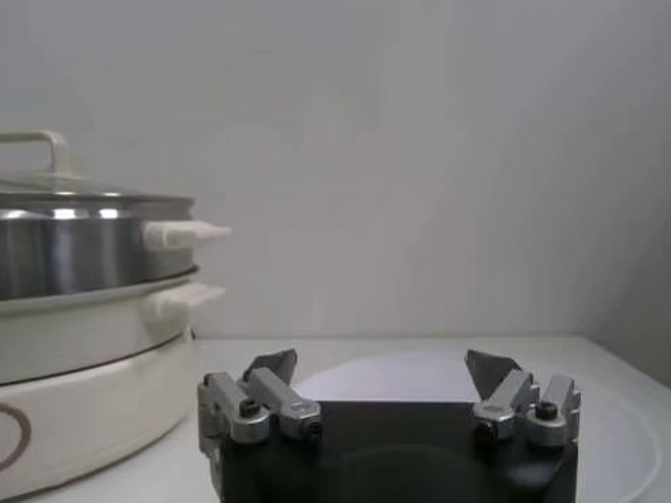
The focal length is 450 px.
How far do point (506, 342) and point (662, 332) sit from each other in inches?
10.39

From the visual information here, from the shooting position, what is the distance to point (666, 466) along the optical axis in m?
0.333

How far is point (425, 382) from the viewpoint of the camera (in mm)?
512

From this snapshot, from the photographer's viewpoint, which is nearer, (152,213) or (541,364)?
(152,213)

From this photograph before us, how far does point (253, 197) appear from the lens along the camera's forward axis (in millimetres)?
742

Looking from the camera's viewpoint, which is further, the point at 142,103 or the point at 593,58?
the point at 142,103

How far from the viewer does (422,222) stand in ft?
2.343

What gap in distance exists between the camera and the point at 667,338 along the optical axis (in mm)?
699

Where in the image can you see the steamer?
(37, 252)

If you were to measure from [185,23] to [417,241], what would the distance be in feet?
1.642

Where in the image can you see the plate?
(625, 439)

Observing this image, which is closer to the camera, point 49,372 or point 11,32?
point 49,372

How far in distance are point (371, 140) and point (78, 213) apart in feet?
1.530

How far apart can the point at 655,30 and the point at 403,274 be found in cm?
53.0

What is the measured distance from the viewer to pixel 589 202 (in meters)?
0.689

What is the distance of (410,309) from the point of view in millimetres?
729

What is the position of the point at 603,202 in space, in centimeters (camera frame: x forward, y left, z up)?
(68.7, -42.2, 7.6)

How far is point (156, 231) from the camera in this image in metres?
0.380

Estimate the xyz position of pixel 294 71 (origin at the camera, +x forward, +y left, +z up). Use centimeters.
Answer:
(71.3, 6.3, 28.0)
